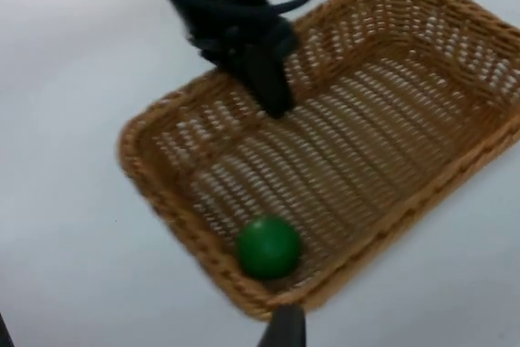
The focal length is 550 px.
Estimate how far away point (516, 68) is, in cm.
50.8
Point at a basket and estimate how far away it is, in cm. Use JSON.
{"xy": [510, 122], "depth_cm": 43.0}
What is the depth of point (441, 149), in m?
0.55
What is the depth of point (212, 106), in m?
0.50
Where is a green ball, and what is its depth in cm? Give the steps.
Position in the image: (268, 247)
Edge pixels: (236, 248), (302, 248)
Apparent size = 302 − 236 = 66 px
Actual size ≈ 5.5 cm
Distance = focal length × actual size / apparent size = 550 × 5.5 / 66 = 45.8 cm
